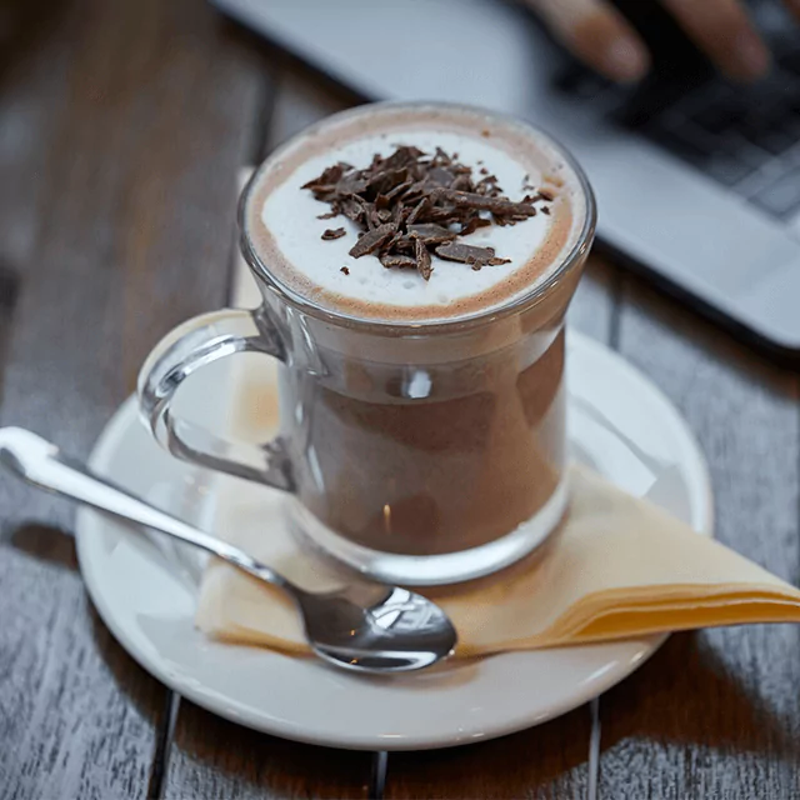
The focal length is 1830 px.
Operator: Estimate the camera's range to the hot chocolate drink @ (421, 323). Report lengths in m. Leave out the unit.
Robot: 0.395
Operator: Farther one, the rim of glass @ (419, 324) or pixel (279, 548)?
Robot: pixel (279, 548)
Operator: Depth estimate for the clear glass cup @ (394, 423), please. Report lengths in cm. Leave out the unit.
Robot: 41.8
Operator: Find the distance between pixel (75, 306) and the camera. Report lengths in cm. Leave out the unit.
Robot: 55.2
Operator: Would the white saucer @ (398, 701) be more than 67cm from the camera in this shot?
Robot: No.
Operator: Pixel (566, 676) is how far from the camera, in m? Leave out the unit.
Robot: 0.421
